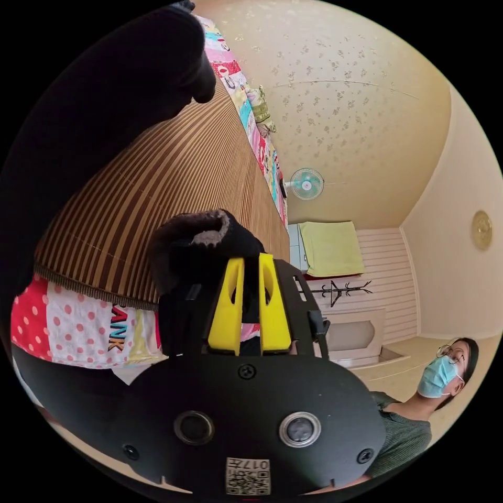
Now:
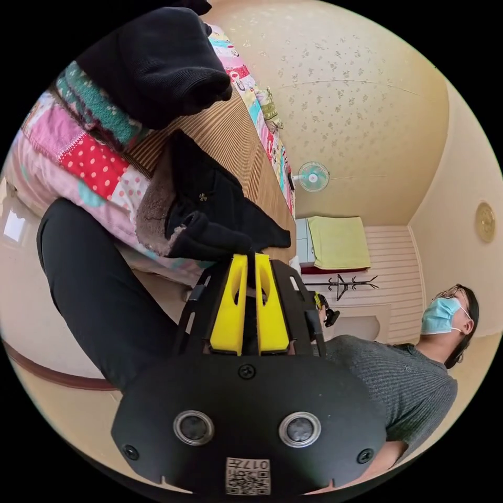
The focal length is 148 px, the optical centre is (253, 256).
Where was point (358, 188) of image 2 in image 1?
[351, 193]
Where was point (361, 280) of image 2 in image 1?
[355, 286]
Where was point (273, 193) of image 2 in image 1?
[268, 211]
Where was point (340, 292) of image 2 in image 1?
[333, 298]
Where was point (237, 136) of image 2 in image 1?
[227, 149]
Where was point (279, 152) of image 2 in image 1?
[271, 158]
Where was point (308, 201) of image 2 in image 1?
[300, 207]
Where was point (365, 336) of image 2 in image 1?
[358, 341]
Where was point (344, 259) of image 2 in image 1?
[337, 266]
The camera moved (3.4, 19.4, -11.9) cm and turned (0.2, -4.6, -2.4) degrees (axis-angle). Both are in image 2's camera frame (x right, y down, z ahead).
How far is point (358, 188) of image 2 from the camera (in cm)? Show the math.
Match in image 1: (351, 193)
Lens distortion: too large to triangulate
Estimated depth: about 192.5 cm
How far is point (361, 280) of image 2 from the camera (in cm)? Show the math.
Match in image 1: (355, 286)
Lens distortion: too large to triangulate
Estimated depth: about 234.4 cm
